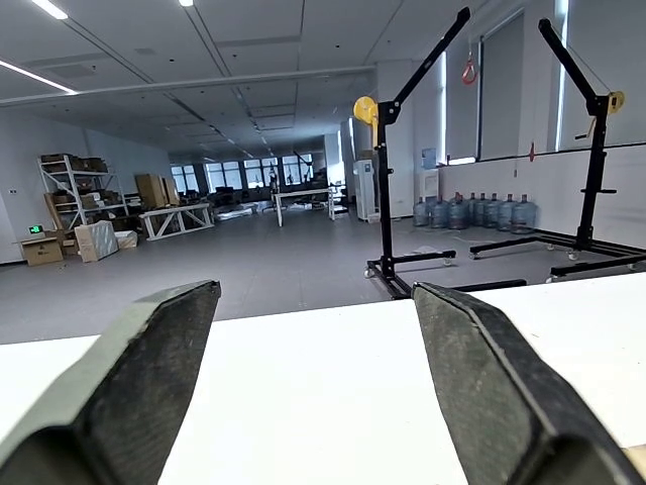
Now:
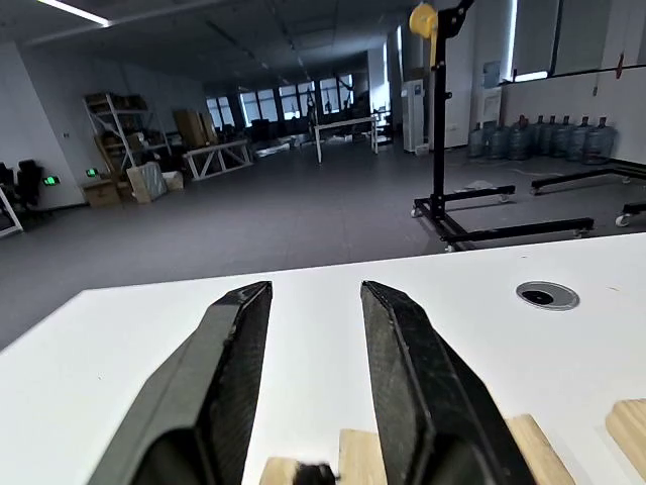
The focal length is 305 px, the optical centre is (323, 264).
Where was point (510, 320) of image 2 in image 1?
hidden
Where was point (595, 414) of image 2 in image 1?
out of view
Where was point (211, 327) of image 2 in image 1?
on the gripper
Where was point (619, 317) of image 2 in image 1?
hidden
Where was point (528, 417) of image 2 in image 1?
out of view
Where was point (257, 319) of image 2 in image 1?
on the gripper
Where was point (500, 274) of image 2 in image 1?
hidden
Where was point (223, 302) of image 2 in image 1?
on the gripper
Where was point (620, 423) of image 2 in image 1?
out of view
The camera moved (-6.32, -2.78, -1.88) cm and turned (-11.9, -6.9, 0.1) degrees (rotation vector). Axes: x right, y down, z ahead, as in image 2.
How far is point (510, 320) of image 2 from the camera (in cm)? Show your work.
In image 1: hidden, so can't triangulate
Estimated depth ≈ 32.0 cm
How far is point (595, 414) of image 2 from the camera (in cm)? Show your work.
In image 1: out of view, so can't triangulate
Estimated depth ≈ 22.1 cm
